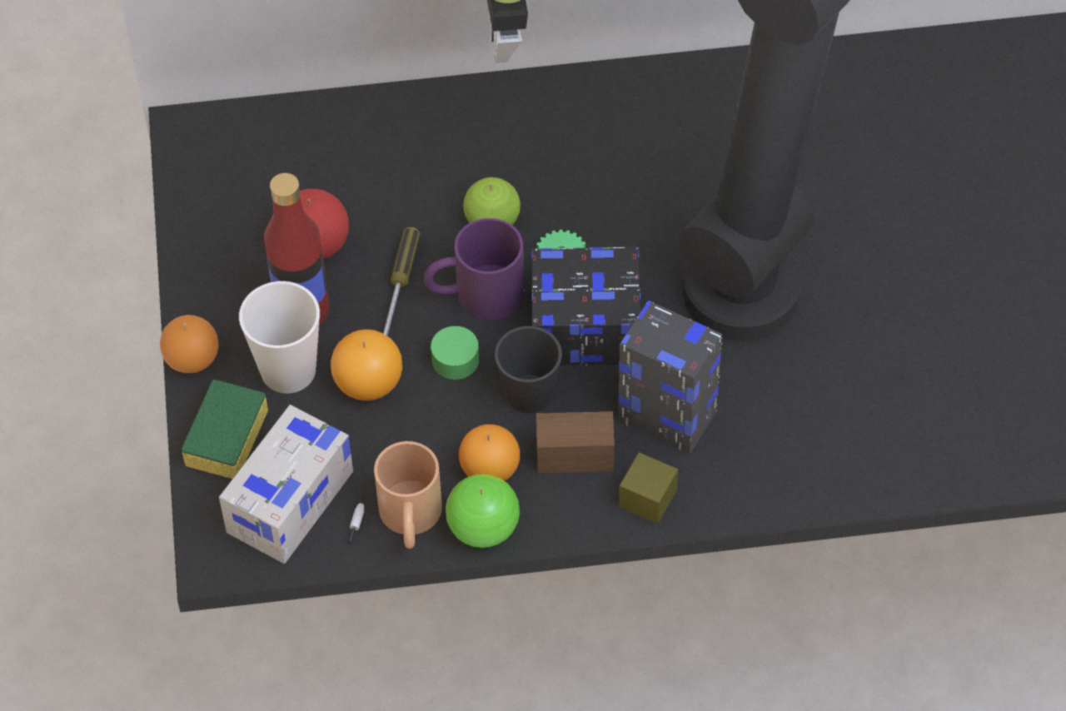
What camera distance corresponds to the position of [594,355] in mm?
3111

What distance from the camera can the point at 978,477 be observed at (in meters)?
3.043

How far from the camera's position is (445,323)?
3.162 m

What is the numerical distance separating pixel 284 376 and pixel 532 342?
27.1 centimetres

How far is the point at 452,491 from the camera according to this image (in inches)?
117.37

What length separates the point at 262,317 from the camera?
3.089 meters

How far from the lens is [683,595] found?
3.917 meters

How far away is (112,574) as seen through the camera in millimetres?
3949

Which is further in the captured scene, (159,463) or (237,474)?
(159,463)

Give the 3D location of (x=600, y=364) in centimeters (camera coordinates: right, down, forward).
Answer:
(7.4, 1.0, 312.7)

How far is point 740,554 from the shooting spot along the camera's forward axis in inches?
155.58

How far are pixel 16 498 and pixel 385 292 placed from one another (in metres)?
1.042

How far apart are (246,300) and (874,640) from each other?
121.7cm

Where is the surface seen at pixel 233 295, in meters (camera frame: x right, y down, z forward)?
(-0.336, -0.067, 3.186)

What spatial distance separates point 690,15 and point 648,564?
90.2 centimetres

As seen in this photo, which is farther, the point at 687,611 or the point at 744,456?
the point at 687,611

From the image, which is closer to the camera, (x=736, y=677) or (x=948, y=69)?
(x=948, y=69)
